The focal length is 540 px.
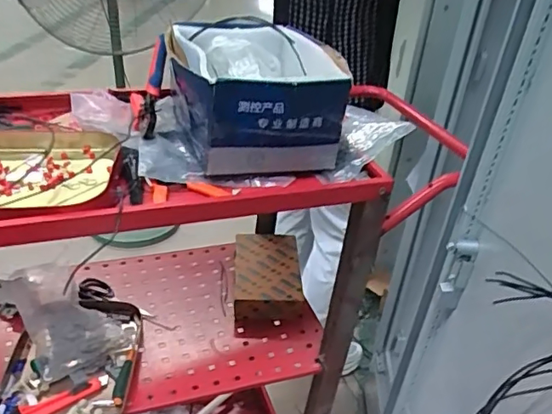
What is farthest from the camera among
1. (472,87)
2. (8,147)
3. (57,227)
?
(472,87)

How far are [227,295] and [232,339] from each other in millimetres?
102

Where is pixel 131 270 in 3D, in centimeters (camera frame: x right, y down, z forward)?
(-30.8, 13.6, 113.4)

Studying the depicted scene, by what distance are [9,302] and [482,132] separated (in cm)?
87.0

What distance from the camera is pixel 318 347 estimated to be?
1005mm

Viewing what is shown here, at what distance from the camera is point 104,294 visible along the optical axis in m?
1.05

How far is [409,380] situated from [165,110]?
2.164ft

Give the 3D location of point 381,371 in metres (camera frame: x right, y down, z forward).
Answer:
(0.306, 0.476, 1.532)

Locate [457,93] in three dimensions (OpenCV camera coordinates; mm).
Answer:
(385, -240, 1186)

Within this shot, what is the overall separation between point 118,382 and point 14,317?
263 mm

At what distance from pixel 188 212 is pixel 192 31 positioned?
0.35 meters

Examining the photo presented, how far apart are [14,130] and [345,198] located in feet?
1.61

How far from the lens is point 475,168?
773mm

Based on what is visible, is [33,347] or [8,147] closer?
[8,147]

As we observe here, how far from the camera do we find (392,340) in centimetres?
154.4

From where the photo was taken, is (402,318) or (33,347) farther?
(402,318)

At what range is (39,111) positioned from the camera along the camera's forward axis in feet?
2.97

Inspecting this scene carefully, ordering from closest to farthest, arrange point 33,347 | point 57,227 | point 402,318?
point 57,227
point 33,347
point 402,318

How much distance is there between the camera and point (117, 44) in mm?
2058

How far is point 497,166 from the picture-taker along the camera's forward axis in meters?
0.76

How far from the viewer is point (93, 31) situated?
2061mm

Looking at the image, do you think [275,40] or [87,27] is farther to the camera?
[87,27]

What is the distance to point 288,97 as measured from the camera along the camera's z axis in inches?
28.74
